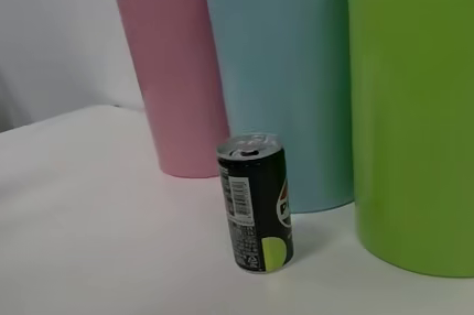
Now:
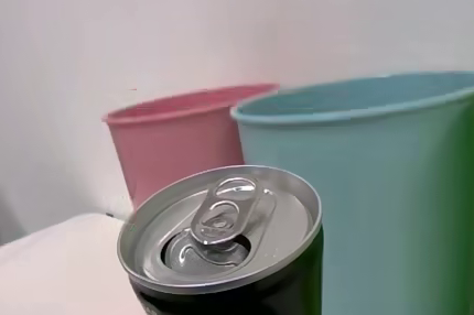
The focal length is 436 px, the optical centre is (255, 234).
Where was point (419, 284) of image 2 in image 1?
[320, 96]
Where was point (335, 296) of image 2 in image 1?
[265, 105]
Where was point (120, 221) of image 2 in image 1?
[126, 110]
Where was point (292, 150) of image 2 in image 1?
out of view
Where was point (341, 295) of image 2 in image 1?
[268, 104]
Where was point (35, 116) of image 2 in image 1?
[50, 13]
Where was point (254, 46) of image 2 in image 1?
out of view
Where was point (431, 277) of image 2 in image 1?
[328, 91]
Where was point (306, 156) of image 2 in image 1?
out of view
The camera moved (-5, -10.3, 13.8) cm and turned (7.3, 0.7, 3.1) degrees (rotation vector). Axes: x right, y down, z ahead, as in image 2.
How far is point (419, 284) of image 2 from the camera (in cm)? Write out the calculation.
Same point in image 1: (320, 96)
Lens distortion: small
With the camera's turn undone = (320, 96) rotated by (-7.3, -0.7, -3.1) degrees = (307, 152)
Shift in y = 152 - 284 = -132 px
Pixels from centre = 152 - 234 = -82 px
Depth = (focal length · move down - pixels from centre · move ahead) / shift = (436 · (-10.3) - (-82) · 13.8) / (-132) = (-4490.8 - (-1131.6)) / (-132) = -3359.2 / (-132) = 25.4 cm
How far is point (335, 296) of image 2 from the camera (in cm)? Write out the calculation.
Same point in image 1: (265, 105)
Lens distortion: small
With the camera's turn undone = (265, 105) rotated by (-7.3, -0.7, -3.1) degrees = (254, 163)
Shift in y = 163 - 296 = -133 px
Pixels from centre = 163 - 234 = -71 px
Depth = (focal length · move down - pixels from centre · move ahead) / shift = (436 · (-10.3) - (-71) · 13.8) / (-133) = (-4490.8 - (-979.8)) / (-133) = -3511 / (-133) = 26.4 cm
